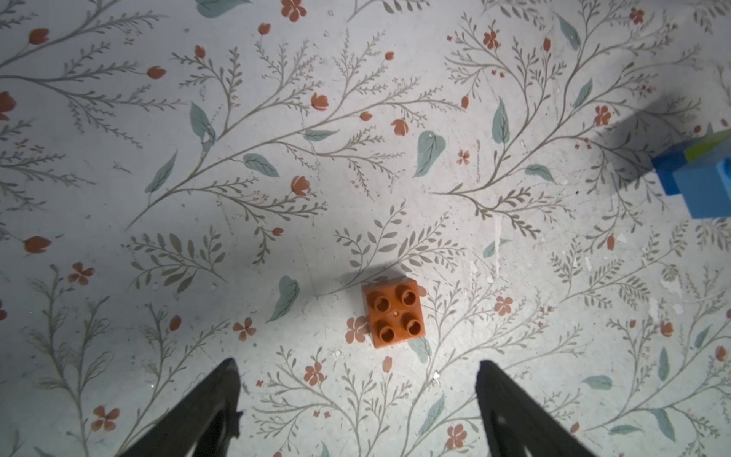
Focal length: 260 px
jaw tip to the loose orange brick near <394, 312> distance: 2.2 inches
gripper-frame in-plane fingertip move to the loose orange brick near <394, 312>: right: 0.7 inches, then down: 0.8 inches
